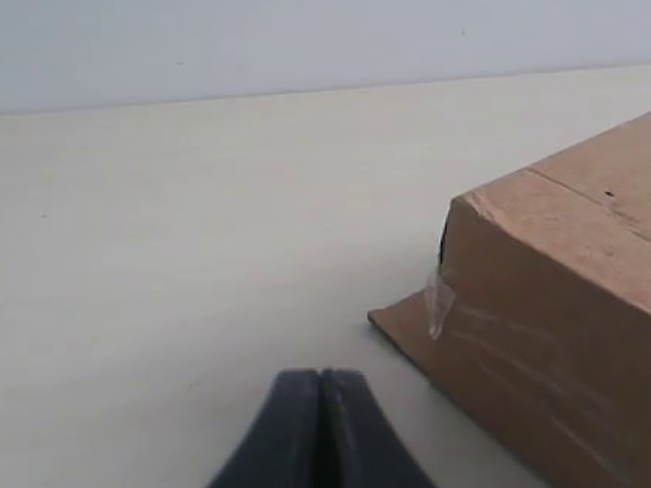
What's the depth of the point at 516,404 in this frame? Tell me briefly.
The point at 516,404 sits about 32 centimeters away.

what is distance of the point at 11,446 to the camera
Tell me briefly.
Estimated at 35 centimeters.

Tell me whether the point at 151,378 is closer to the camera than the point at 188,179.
Yes

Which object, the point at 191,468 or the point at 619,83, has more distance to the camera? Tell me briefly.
I think the point at 619,83.

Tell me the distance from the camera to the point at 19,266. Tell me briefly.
I'd say 46 centimeters.

